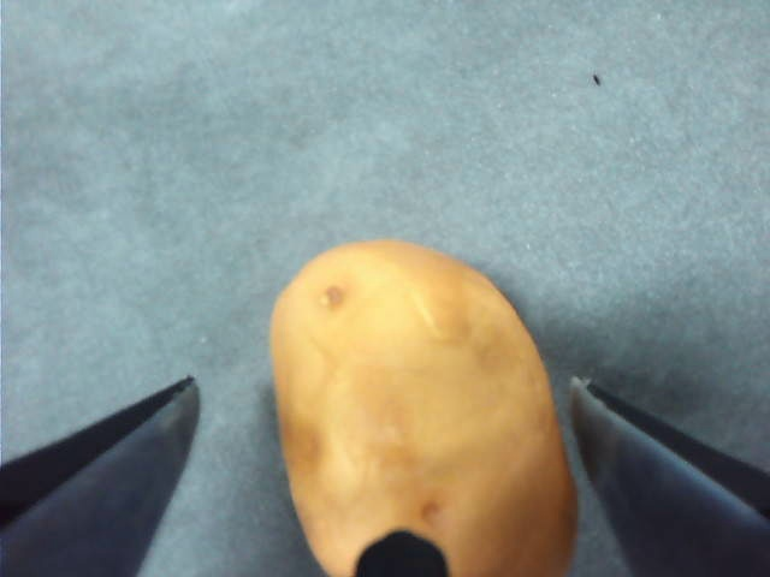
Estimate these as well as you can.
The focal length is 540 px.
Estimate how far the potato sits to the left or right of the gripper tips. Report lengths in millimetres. Right 4mm.
